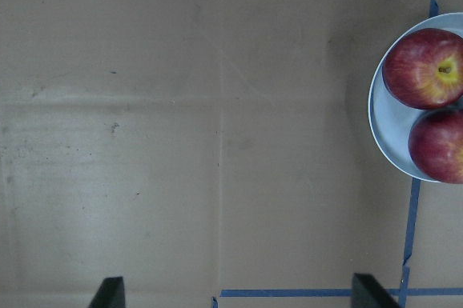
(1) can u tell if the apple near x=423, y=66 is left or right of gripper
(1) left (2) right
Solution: 2
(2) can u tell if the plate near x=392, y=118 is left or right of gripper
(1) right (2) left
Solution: 1
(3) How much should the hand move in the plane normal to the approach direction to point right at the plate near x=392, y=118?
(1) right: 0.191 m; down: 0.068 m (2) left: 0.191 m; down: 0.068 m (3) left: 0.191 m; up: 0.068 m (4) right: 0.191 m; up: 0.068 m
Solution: 4
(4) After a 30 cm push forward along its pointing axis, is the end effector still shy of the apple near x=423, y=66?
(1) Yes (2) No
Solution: 2
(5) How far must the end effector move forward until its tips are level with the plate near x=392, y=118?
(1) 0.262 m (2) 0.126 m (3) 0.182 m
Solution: 1
